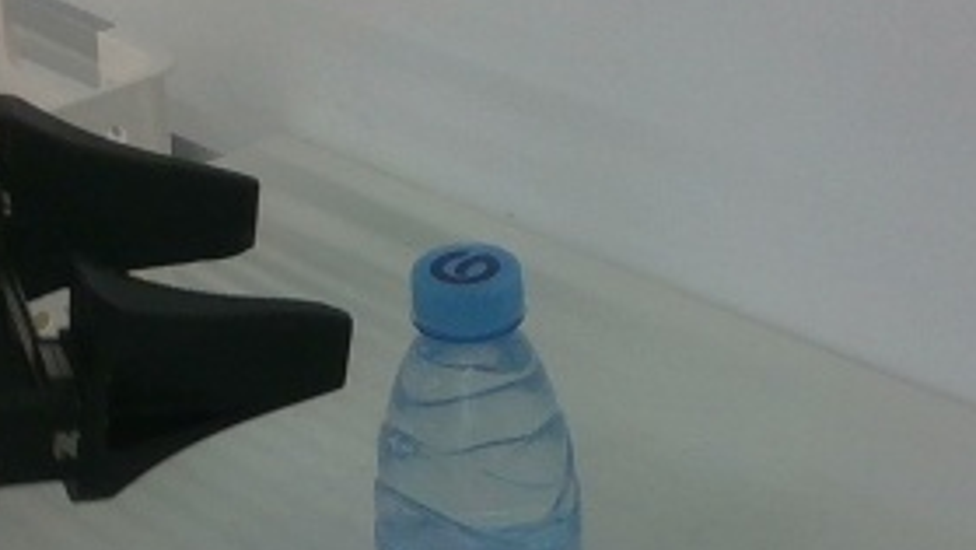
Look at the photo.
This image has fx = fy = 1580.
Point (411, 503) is 105 millimetres above the table.
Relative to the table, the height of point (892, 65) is 133 millimetres.
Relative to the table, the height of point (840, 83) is 120 millimetres.
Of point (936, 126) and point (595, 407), point (595, 407) is lower.
